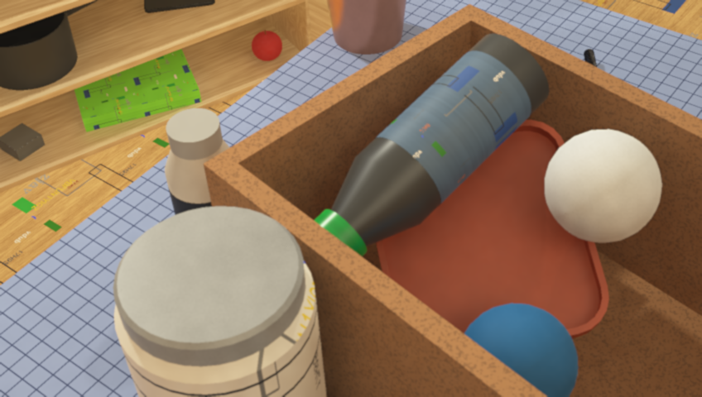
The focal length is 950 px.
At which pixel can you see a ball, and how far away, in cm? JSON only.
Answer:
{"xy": [529, 346], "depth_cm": 42.8}

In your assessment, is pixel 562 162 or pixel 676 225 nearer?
pixel 562 162

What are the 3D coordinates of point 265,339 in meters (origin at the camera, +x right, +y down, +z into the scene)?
(-0.035, 0.057, 0.384)

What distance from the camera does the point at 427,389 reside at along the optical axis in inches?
16.56

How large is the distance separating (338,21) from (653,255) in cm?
31.1

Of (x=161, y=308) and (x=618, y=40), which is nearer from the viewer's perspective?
(x=161, y=308)

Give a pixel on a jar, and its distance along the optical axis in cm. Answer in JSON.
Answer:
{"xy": [218, 308], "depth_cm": 38.7}

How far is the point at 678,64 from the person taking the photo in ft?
2.359

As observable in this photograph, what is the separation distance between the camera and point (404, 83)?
54.6 centimetres

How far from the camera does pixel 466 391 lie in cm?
39.4

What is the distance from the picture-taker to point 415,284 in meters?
0.504

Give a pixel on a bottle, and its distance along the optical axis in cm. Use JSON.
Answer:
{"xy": [436, 143], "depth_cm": 47.5}

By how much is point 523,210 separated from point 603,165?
7.1 centimetres

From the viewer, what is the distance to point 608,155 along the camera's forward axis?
454 millimetres

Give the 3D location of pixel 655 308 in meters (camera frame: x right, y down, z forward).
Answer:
(0.175, 0.064, 0.549)

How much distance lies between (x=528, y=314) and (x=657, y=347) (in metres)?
0.129

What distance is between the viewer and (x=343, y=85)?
522mm

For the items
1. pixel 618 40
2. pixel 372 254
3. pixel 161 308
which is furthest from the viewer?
pixel 618 40

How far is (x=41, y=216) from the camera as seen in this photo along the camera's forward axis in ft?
5.703

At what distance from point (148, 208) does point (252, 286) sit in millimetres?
257
